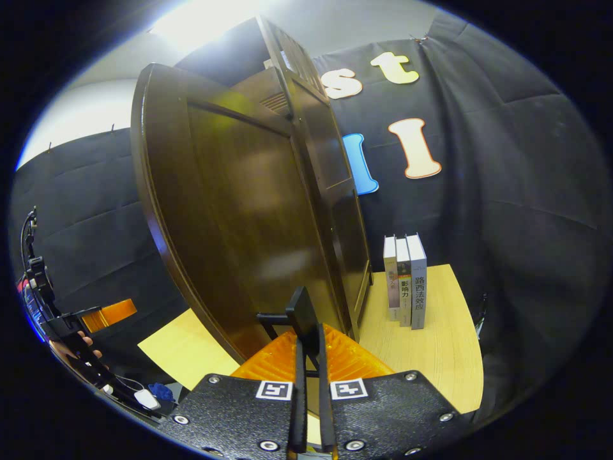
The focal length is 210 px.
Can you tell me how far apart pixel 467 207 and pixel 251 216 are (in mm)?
915

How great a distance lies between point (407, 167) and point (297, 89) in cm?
63.1

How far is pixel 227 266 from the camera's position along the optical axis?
12.5 cm

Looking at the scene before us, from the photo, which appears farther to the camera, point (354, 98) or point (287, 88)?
point (354, 98)

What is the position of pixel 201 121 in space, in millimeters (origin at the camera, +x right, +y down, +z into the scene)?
(-73, -86, 109)

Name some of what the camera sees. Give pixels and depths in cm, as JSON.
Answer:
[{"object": "table", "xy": [438, 338], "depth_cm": 34.8}]

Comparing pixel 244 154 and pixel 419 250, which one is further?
pixel 419 250

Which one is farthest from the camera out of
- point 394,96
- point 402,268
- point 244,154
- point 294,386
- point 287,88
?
point 394,96

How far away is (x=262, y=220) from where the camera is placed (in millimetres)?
182

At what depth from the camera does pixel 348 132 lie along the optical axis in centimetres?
81.6

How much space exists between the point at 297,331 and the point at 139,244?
1.138 m

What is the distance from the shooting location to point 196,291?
9.5cm

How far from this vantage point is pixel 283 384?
0.059 meters

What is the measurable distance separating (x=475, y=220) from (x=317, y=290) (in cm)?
83.7

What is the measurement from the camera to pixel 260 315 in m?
0.119

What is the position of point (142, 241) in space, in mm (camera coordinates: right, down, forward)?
(-882, 60, 833)

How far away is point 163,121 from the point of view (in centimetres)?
7.9

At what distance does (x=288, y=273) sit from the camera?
0.207 metres
